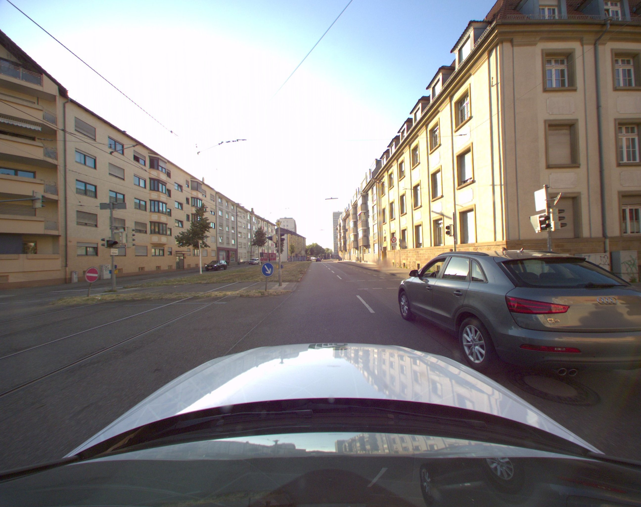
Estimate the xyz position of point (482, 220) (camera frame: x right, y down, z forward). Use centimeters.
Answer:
(822, -160, 1250)

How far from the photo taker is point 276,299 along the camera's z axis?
29.2ft

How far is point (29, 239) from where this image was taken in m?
18.9

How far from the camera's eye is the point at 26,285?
57.3ft

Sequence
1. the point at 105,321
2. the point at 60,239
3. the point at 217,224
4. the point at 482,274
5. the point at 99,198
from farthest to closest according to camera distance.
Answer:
the point at 217,224, the point at 99,198, the point at 60,239, the point at 105,321, the point at 482,274

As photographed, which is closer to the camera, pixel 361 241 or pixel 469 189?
pixel 469 189

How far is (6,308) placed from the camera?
30.4 feet

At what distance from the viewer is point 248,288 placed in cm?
1217

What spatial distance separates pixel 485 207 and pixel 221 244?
50232 mm

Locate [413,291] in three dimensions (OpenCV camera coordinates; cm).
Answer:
(187, 82, 508)

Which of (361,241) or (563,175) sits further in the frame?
(361,241)

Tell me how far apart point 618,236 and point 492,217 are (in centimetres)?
552

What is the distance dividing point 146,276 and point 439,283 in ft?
103

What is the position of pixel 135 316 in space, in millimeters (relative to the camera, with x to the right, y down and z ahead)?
(-5066, 1714, 6427)

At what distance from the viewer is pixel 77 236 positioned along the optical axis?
21316mm

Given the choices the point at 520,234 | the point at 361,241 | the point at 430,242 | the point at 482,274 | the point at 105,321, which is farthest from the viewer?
the point at 361,241

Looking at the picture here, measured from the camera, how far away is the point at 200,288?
1290 cm

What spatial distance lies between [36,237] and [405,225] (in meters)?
31.1

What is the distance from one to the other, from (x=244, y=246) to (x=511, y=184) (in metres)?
64.6

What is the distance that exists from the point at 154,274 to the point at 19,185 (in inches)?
575

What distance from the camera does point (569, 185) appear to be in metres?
11.2

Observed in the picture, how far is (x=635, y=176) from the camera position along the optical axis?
36.7 feet

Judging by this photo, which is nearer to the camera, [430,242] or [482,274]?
[482,274]
